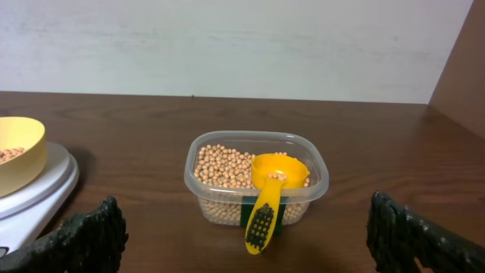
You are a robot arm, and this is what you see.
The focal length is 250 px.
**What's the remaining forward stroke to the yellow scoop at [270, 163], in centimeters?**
19.3 cm

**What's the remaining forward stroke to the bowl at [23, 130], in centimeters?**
20.9 cm

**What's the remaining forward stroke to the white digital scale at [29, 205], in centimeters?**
13.6 cm

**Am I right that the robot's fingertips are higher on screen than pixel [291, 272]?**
yes

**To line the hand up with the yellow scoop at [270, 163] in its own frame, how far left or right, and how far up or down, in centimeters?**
3.6 cm to the right and 8.8 cm down

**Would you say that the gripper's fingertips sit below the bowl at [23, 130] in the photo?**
yes

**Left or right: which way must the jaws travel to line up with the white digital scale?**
left

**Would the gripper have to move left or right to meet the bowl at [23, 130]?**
left

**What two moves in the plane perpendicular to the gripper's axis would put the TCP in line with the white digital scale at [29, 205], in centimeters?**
23.0 cm to the left and 10.9 cm down

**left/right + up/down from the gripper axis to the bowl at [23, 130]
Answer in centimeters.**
27.6 cm to the left and 5.1 cm down

